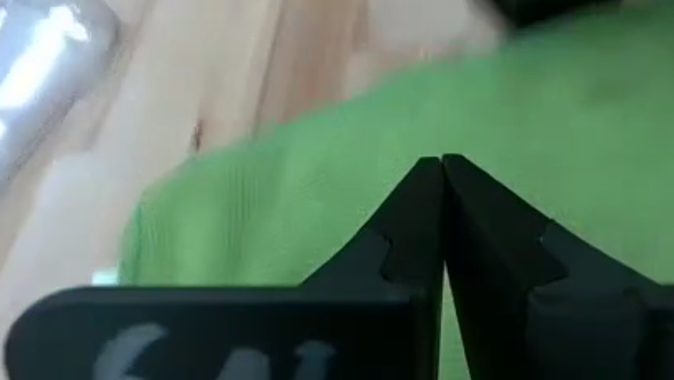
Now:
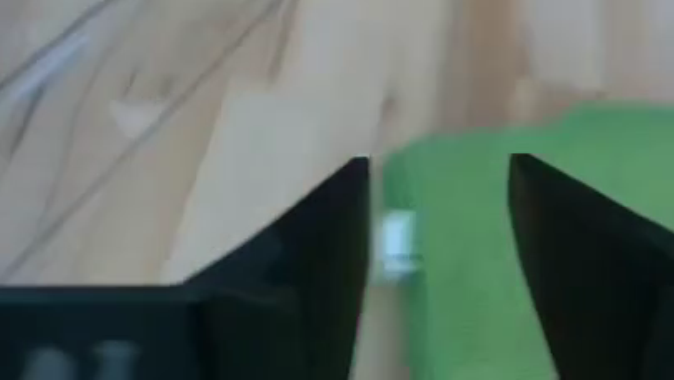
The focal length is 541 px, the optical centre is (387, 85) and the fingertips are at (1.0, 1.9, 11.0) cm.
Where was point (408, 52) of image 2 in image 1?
[230, 63]
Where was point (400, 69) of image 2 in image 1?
[217, 86]
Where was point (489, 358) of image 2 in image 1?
out of view
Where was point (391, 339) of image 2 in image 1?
out of view
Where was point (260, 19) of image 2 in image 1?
[93, 76]
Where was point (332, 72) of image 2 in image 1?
[149, 113]
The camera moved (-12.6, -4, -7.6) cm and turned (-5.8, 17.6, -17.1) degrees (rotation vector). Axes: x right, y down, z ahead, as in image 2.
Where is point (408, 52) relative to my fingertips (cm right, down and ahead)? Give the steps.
Same point in image 1: (230, 63)
Lens distortion: small
With the camera's turn undone = (230, 63) rotated by (5.8, -17.6, 17.1) degrees = (49, -80)
Shift in x = 49 − 408 = -359 px
Pixels from centre = 49 − 387 = -338 px
Depth = (focal length × move right − pixels from centre × move ahead) ÷ shift = (541 × (-12.6) − (-338) × (-7.6)) ÷ (-359) = (-6816.6 − 2568.8) ÷ (-359) = -9385.4 ÷ (-359) = 26.1 cm
Right of the camera = (x − centre x) × depth ÷ focal length = (408 − 387) × 26.1 ÷ 541 = 1.0 cm
Down from the camera = (y − centre y) × depth ÷ focal length = (52 − 85) × 26.1 ÷ 541 = -1.6 cm
From the fingertips = (right, down, depth) − fingertips = (1.0, -1.6, 26.1) − (1.0, 1.9, 11.0) = (0.0, -3.5, 15.1) cm
Between the fingers? no
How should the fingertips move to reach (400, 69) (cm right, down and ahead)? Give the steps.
Same point in image 1: (217, 86)
Lens distortion: small
With the camera's turn undone = (217, 86) rotated by (5.8, -17.6, 17.1) degrees = (25, -60)
Shift in x = 25 − 400 = -375 px
Pixels from centre = 25 − 387 = -362 px
Depth = (focal length × move right − pixels from centre × move ahead) ÷ shift = (541 × (-12.6) − (-362) × (-7.6)) ÷ (-375) = (-6816.6 − 2751.2) ÷ (-375) = -9567.8 ÷ (-375) = 25.5 cm
Right of the camera = (x − centre x) × depth ÷ focal length = (400 − 387) × 25.5 ÷ 541 = 0.6 cm
Down from the camera = (y − centre y) × depth ÷ focal length = (69 − 85) × 25.5 ÷ 541 = -0.8 cm
From the fingertips = (right, down, depth) − fingertips = (0.6, -0.8, 25.5) − (1.0, 1.9, 11.0) = (-0.4, -2.7, 14.5) cm
Between the fingers? no
